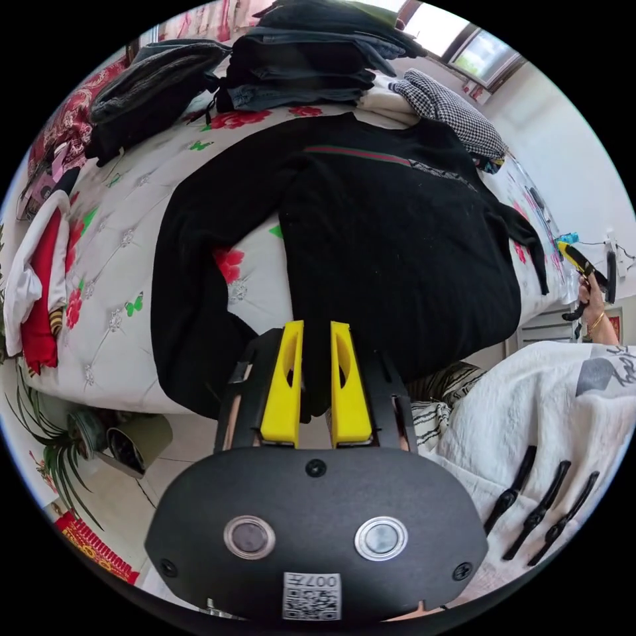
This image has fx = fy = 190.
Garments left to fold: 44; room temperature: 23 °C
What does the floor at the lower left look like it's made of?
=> It looks like it's made of pale, smooth tiles.
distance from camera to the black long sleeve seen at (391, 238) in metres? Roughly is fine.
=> 0.23m.
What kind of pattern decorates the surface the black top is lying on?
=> It has red flowers and green butterflies on a pale background.
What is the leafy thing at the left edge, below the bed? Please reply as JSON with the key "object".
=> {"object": "plant"}
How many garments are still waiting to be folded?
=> There are 44 garments left to fold.
